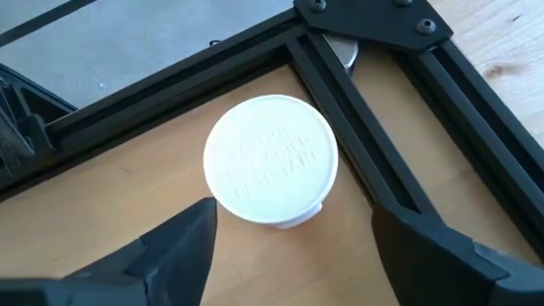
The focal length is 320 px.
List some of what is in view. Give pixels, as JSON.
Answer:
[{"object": "white-capped bottle", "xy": [271, 158]}]

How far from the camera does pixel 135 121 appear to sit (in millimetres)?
175

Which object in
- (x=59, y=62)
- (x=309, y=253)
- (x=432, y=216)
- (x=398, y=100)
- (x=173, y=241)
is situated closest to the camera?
(x=173, y=241)

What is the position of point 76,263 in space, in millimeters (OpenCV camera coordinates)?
(-106, 59, 168)

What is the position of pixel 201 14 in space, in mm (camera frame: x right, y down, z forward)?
(-258, -510, 1162)

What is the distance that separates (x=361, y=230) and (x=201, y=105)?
0.373 feet

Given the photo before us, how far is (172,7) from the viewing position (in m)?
1.189

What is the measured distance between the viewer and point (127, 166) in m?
0.183

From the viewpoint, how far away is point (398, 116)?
175 mm

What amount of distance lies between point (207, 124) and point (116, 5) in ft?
4.285

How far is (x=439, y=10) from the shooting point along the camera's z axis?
0.194 meters

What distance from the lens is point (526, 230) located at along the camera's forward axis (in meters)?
0.145

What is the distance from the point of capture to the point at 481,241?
6.9 centimetres

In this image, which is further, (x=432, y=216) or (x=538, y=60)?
(x=538, y=60)

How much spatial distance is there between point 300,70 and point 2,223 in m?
0.193

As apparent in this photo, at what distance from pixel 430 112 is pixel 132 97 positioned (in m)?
0.164

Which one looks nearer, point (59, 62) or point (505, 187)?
point (505, 187)

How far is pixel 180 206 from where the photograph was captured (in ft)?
0.564
